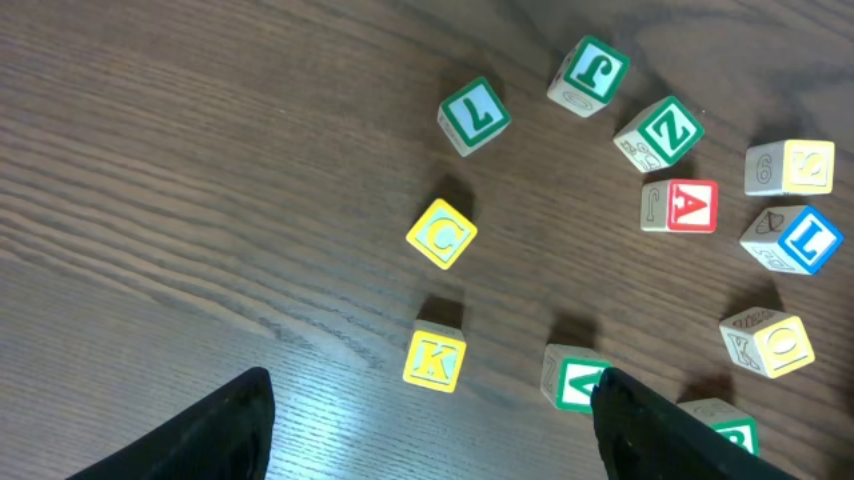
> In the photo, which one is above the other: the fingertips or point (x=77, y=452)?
the fingertips
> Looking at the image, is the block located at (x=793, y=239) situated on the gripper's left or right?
right
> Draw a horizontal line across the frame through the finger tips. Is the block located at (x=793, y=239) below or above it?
above
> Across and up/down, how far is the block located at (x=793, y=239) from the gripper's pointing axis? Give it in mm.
right by 211 and down by 37
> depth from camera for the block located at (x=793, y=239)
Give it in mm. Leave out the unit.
249
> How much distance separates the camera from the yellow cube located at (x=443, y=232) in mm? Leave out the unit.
241
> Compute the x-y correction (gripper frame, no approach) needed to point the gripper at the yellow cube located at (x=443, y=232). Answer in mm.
right by 8 and down by 30
